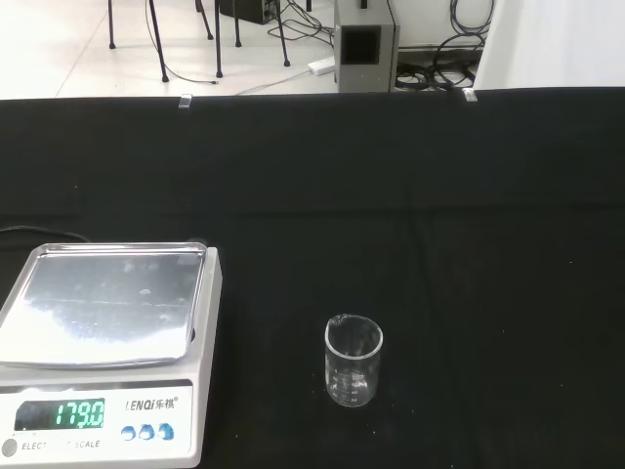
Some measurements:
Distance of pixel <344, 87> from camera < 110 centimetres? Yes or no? no
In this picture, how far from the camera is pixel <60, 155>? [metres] 0.894 metres
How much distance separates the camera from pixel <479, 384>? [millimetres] 591 millimetres
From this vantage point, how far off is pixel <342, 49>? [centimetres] 211.3 centimetres
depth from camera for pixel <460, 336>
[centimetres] 63.7 centimetres
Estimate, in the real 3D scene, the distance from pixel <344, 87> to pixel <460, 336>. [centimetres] 169.6 centimetres
